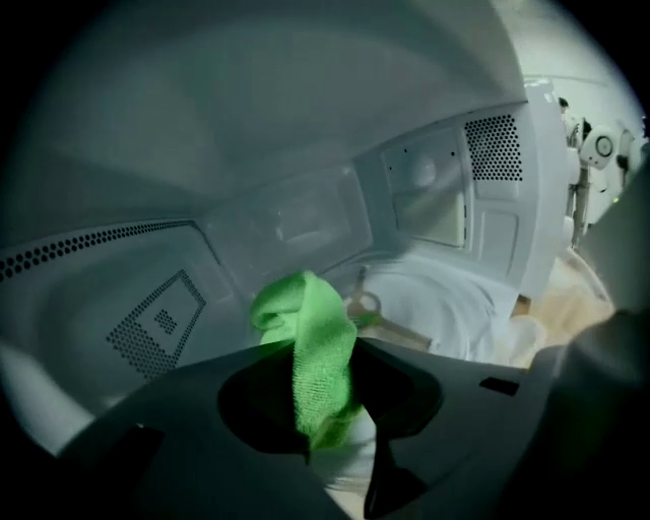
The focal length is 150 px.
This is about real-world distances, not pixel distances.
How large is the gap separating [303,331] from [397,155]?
23.6 centimetres

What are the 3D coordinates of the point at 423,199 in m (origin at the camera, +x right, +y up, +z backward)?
(0.126, 0.080, -0.174)

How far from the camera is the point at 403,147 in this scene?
16.2 cm

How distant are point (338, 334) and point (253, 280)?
8.32 inches

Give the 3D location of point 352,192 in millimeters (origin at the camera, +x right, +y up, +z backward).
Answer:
(50, 132, -280)

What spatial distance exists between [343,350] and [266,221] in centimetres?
22.1

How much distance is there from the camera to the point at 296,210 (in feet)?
0.823

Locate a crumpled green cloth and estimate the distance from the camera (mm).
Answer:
[310, 334], 88 mm

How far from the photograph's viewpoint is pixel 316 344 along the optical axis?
0.283ft

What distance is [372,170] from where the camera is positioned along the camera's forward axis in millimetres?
232

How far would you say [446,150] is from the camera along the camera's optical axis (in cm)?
11.7

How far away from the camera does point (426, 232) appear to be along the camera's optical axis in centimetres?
19.3

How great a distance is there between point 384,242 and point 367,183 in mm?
117

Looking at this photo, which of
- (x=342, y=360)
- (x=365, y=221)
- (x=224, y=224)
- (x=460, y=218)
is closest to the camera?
(x=342, y=360)

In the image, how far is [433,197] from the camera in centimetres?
16.0

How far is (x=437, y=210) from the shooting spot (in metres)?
0.163

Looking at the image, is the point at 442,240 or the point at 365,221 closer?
the point at 442,240

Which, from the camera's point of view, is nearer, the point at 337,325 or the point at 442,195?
the point at 337,325
